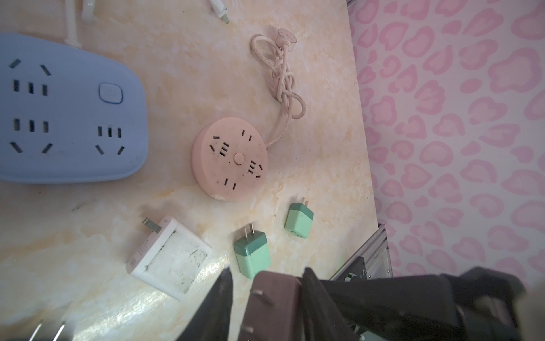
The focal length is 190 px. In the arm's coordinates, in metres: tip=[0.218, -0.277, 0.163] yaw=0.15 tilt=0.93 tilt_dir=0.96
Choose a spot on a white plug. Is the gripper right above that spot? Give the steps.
White plug: at (169, 259)
Where the gripper would land: (266, 278)
Offset right in the picture ≈ -0.007 m
Offset up in the picture ≈ -0.014 m (measured parallel to the ground, though from here the point appears above the landing spot)
Picture right, in the arm's axes = (cos(yaw), sin(yaw)) = (cos(0.15), sin(0.15)) = (0.989, 0.149)
Picture up, in the arm's axes = (-sin(yaw), cos(yaw)) = (-0.149, 0.989)
Move = offset right × picture right + offset up × picture up = -0.007 × (0.989, 0.149) + (-0.014) × (-0.149, 0.989) = (-0.005, -0.015) m
New position = tip + move = (0.218, -0.277) + (-0.005, -0.015) = (0.213, -0.292) m
Length of the move = √((-0.005)² + (-0.015)²) = 0.016 m
Lined up (within 0.02 m)? 0.016 < 0.02, so yes
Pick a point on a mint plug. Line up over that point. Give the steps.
Mint plug: at (253, 255)
Where the gripper would land: (266, 278)
Offset right in the picture ≈ 0.095 m (measured parallel to the ground, though from here the point appears left of the landing spot)
Offset up in the picture ≈ -0.027 m (measured parallel to the ground, though from here the point appears above the landing spot)
Picture right, in the arm's axes = (cos(yaw), sin(yaw)) = (cos(0.15), sin(0.15)) = (0.989, 0.149)
Picture up, in the arm's axes = (-sin(yaw), cos(yaw)) = (-0.149, 0.989)
Move = offset right × picture right + offset up × picture up = 0.095 × (0.989, 0.149) + (-0.027) × (-0.149, 0.989) = (0.098, -0.013) m
New position = tip + move = (0.218, -0.277) + (0.098, -0.013) = (0.316, -0.290) m
Length of the move = √(0.098² + (-0.013)²) = 0.099 m
Already lined up (within 0.02 m)? 0.099 ≥ 0.02, so no
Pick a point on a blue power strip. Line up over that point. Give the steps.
Blue power strip: at (67, 112)
Where the gripper would land: (266, 278)
Offset right in the picture ≈ -0.087 m
Offset up in the picture ≈ 0.097 m
Picture right, in the arm's axes = (cos(yaw), sin(yaw)) = (cos(0.15), sin(0.15)) = (0.989, 0.149)
Picture up, in the arm's axes = (-sin(yaw), cos(yaw)) = (-0.149, 0.989)
Move = offset right × picture right + offset up × picture up = -0.087 × (0.989, 0.149) + 0.097 × (-0.149, 0.989) = (-0.100, 0.083) m
New position = tip + move = (0.218, -0.277) + (-0.100, 0.083) = (0.118, -0.194) m
Length of the move = √((-0.100)² + 0.083²) = 0.130 m
Already lined up (within 0.02 m)? 0.130 ≥ 0.02, so no
